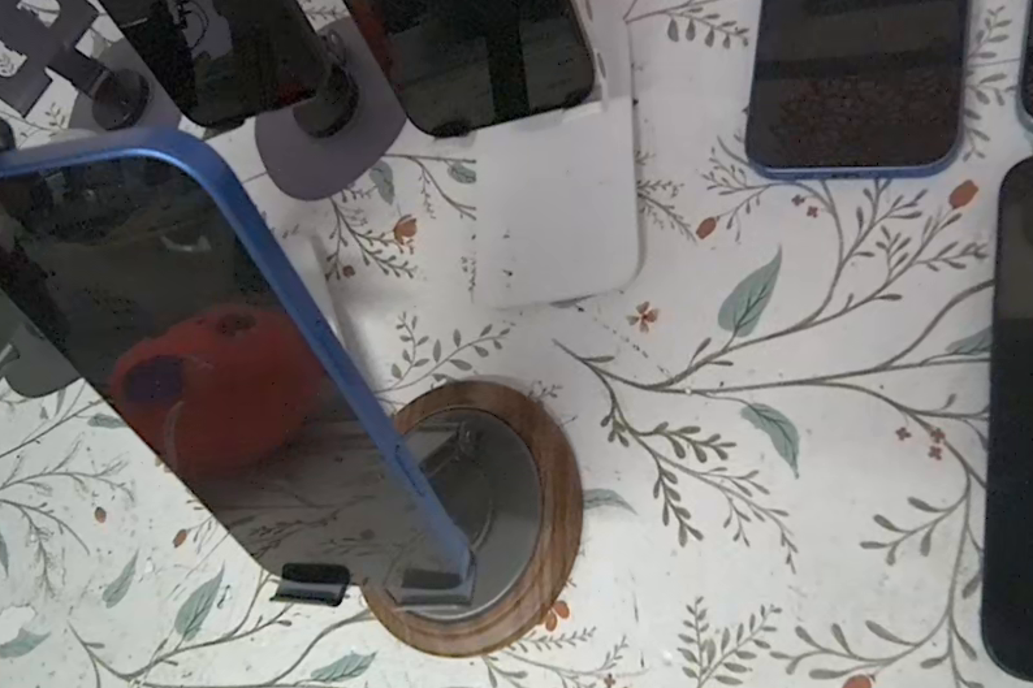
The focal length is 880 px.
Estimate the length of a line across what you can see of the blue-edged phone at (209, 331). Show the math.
True span ≈ 15.3 cm
Edges: (40, 147), (456, 598)
Apparent span = √((456 − 40)² + (598 − 147)²) = 614 px
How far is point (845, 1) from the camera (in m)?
0.310
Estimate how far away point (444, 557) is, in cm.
24.3
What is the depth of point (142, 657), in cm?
36.3
